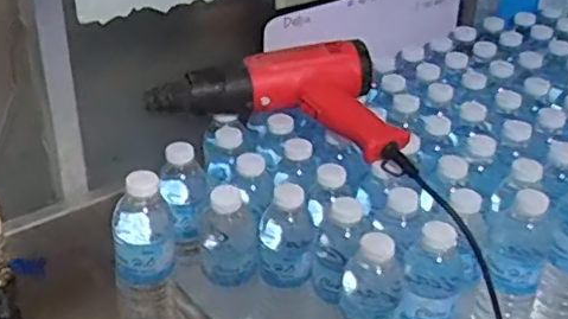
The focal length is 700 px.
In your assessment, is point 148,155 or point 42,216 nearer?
point 42,216

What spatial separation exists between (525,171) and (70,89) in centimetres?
49.9

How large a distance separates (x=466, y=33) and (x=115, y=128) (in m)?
0.57

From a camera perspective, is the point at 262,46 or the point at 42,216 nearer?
the point at 42,216

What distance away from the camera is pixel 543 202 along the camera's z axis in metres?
0.71

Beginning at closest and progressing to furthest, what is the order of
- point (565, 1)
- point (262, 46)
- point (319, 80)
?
point (319, 80)
point (262, 46)
point (565, 1)

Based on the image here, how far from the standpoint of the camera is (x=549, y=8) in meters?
1.19

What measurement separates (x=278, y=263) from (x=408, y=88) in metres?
0.36

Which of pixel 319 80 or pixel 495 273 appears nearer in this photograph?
pixel 495 273

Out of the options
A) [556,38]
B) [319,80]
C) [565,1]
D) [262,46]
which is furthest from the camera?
[565,1]

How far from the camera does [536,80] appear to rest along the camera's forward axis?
96.5 cm

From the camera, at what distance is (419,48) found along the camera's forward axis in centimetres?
104.9

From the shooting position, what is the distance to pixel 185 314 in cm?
80.5

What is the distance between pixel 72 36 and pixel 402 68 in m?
0.46

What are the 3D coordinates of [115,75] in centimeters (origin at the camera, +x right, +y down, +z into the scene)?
(-19.1, -9.5, 78.4)

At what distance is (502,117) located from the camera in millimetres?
887

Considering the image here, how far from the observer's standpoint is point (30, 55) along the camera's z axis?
0.73 m

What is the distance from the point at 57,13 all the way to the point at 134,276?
278 mm

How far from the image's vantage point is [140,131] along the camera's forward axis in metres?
0.82

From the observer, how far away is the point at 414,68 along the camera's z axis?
982 millimetres

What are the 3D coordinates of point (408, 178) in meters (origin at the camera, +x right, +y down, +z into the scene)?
(0.128, 0.020, 0.735)

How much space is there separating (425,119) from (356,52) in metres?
0.13

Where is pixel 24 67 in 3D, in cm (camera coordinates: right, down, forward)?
(-27.8, -9.9, 73.5)
